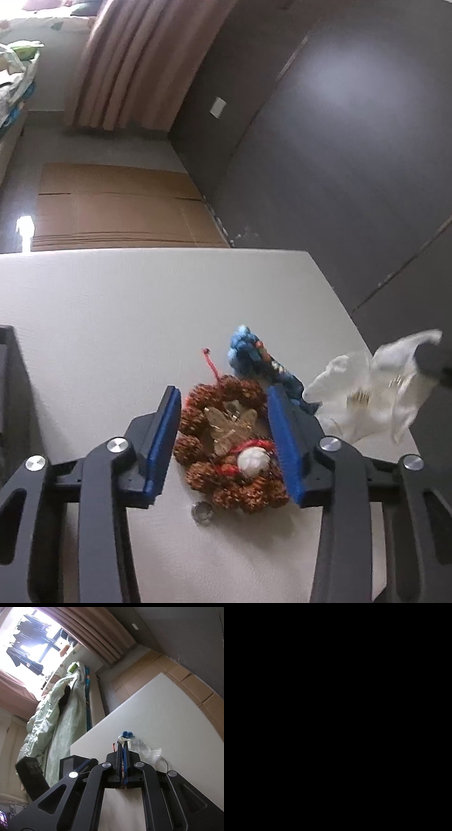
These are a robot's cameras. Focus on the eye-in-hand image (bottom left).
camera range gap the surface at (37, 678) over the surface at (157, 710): 1.812 metres
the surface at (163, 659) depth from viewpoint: 0.846 metres
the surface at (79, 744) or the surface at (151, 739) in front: the surface at (151, 739)
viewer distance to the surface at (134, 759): 0.092 metres
